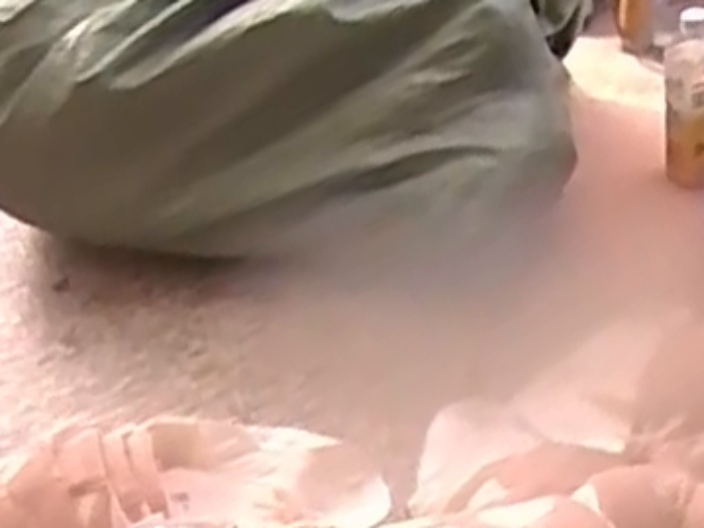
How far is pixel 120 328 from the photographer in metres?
1.38

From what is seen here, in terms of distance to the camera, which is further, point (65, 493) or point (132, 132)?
point (132, 132)

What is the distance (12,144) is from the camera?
1394 mm

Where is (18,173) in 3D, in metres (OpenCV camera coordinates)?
(-0.359, -0.098, 1.408)

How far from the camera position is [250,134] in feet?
4.36

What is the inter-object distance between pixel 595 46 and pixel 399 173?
0.56 metres

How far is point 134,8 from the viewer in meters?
1.35

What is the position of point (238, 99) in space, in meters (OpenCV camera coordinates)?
(-0.116, -0.168, 1.315)

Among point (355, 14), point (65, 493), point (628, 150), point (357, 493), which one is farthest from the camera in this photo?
point (628, 150)

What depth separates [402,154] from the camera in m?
1.33

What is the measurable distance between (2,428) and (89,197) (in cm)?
26.4

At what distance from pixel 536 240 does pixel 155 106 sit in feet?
1.43

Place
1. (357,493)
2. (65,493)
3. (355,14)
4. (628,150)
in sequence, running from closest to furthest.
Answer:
(65,493), (357,493), (355,14), (628,150)

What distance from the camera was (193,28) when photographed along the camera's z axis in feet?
4.35

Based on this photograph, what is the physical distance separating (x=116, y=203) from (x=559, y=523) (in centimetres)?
79.9

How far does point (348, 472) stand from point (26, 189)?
1.802 ft

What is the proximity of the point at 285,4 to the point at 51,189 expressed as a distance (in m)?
0.32

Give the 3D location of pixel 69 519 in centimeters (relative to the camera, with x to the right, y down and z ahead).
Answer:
(-20.4, 18.4, 95.3)

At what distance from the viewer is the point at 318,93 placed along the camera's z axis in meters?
1.35

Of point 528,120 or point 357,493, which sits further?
point 528,120

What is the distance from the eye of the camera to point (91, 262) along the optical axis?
4.654ft

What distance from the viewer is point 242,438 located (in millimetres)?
1100
